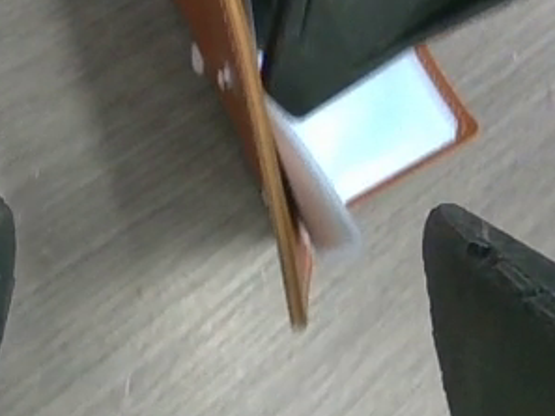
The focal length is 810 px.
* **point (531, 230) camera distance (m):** 0.303
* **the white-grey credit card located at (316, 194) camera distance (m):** 0.170
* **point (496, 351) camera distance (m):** 0.113
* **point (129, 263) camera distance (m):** 0.217
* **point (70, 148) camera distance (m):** 0.209
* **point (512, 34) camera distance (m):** 0.304
